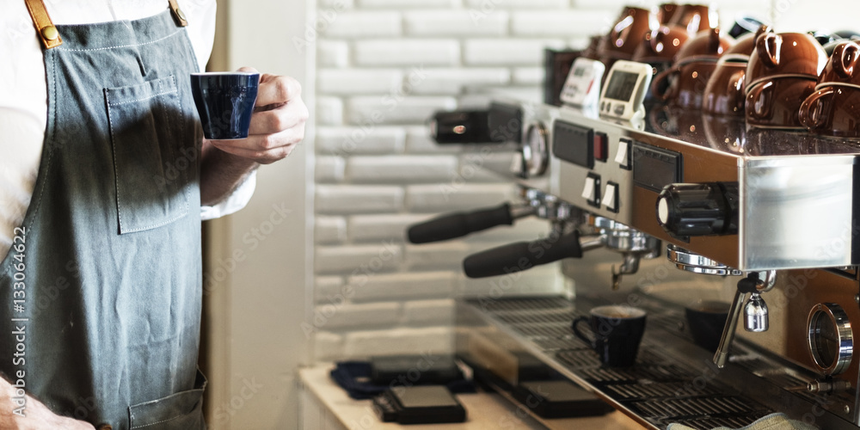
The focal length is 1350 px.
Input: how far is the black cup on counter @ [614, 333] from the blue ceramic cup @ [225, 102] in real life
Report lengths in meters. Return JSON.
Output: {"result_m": 0.6}
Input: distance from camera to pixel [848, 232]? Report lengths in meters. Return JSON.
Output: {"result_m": 1.3}
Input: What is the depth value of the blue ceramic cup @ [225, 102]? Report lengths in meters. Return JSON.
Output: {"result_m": 1.3}
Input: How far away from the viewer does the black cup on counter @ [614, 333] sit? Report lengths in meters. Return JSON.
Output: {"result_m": 1.7}
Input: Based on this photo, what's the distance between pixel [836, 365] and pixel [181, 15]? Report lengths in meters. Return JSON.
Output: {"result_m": 0.8}
